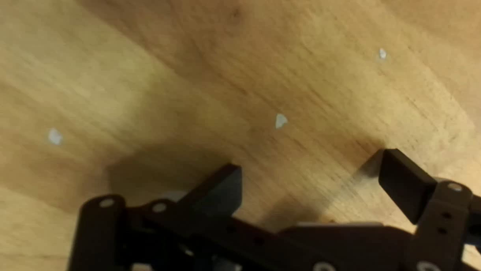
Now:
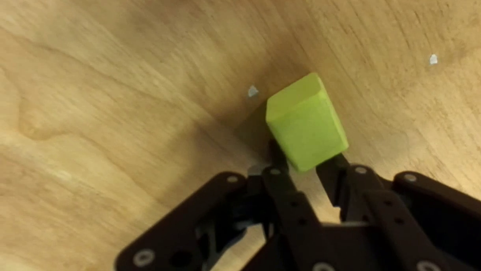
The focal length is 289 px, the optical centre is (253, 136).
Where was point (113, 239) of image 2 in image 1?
out of view
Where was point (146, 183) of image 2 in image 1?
out of view
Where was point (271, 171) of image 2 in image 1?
on the gripper
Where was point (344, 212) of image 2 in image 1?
on the gripper
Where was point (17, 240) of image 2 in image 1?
out of view
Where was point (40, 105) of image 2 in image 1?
out of view
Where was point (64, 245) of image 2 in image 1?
out of view
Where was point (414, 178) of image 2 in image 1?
on the gripper
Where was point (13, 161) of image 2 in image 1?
out of view
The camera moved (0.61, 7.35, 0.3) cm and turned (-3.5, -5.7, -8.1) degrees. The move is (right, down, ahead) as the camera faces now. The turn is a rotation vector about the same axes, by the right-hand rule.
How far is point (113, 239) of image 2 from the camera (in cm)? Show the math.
Same point in image 1: out of view, so can't triangulate
Depth by eye: about 18.5 cm
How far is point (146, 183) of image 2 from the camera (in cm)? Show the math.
Same point in image 1: out of view, so can't triangulate
Depth by eye: about 17.1 cm
